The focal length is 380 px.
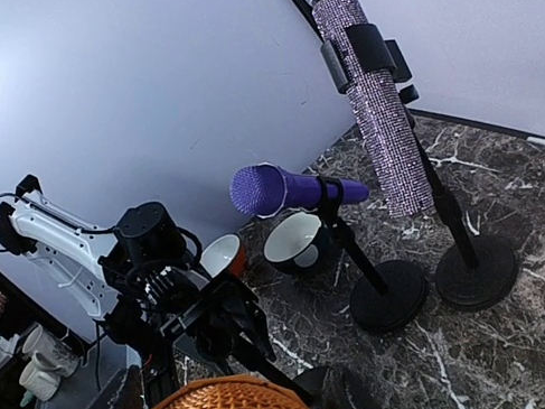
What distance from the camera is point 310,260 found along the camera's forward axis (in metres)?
0.608

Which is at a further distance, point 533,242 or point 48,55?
point 48,55

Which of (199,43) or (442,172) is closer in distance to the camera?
(442,172)

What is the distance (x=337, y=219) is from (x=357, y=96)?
0.175 m

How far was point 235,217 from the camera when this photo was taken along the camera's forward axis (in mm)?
957

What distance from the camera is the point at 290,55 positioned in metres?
0.885

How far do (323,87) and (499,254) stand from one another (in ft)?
2.130

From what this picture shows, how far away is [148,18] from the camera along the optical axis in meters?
0.744

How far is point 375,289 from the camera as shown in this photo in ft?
1.671

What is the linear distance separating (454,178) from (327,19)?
408 millimetres

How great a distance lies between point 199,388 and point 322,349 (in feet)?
1.517

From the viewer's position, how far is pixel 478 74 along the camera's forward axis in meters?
0.567

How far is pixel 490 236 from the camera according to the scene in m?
0.445

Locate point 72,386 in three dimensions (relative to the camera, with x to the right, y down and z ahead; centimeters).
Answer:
(-50.0, 47.2, 81.3)

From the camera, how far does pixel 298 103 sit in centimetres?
92.8

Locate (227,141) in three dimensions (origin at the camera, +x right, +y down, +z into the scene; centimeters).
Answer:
(-10.5, -14.8, 89.5)

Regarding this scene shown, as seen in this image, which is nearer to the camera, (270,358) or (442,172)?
(270,358)

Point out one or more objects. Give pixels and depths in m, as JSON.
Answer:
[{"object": "dark bowl", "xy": [300, 242], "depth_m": 0.659}]
